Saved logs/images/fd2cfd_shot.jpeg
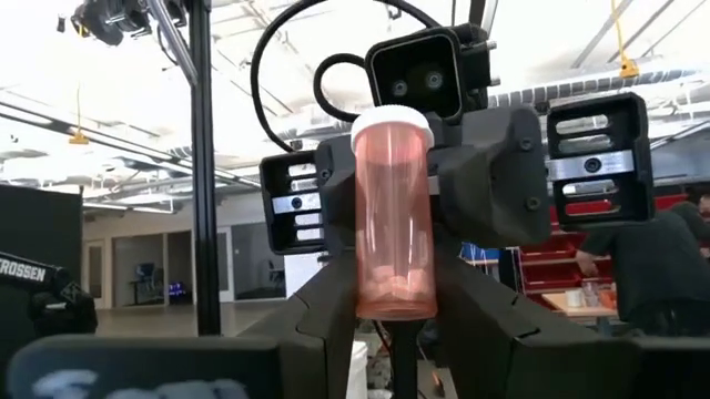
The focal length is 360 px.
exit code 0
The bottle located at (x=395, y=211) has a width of 2.2 centimeters.
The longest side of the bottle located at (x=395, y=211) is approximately 6.2 centimeters.
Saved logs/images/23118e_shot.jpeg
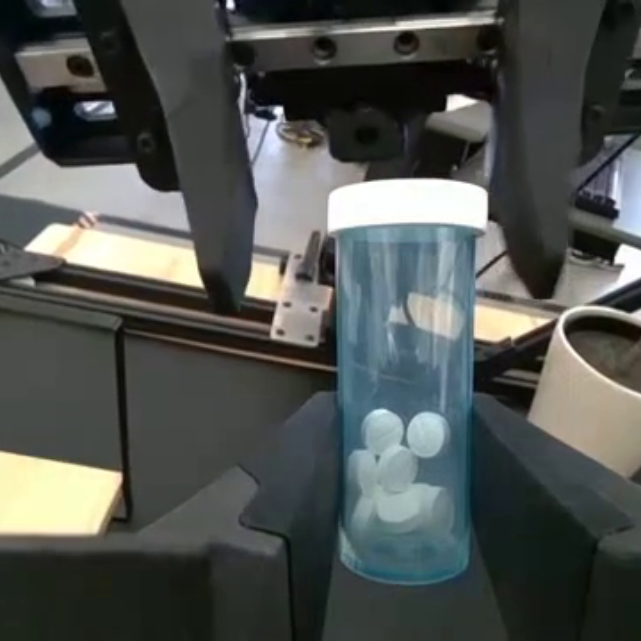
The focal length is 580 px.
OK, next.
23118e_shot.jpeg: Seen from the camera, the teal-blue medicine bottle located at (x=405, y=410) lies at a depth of 9.2 centimeters.
